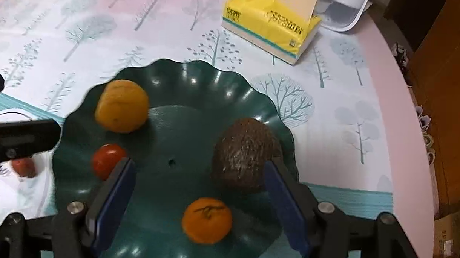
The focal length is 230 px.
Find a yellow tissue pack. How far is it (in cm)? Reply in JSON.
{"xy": [256, 15], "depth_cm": 30.4}
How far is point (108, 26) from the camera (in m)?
0.355
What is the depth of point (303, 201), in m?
0.078
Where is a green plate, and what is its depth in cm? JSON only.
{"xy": [195, 100], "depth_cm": 26.0}
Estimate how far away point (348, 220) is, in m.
0.062
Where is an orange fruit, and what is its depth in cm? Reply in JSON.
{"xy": [122, 108], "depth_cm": 20.3}
